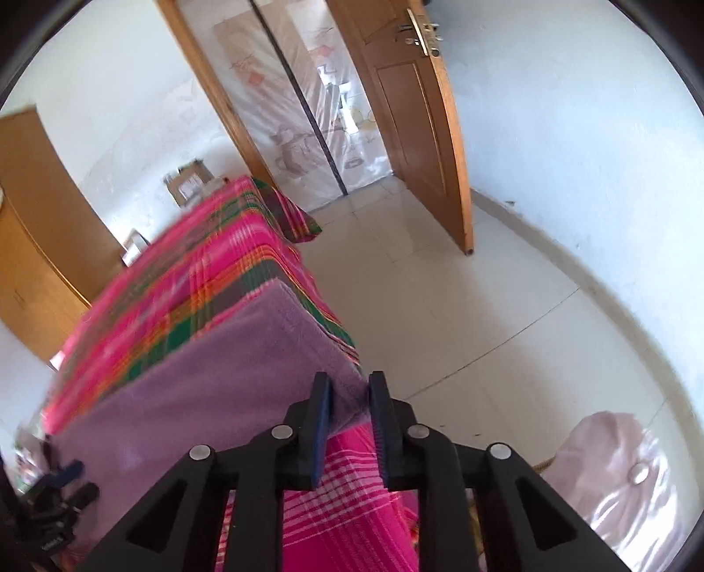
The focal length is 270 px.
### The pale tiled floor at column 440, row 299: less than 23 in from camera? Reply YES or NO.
NO.

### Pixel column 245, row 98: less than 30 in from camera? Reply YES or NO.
NO.

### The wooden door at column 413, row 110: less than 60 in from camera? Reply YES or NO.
YES.

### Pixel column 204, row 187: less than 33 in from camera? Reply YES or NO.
NO.

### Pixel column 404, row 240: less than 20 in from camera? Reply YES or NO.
NO.

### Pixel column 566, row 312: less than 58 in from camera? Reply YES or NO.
YES.

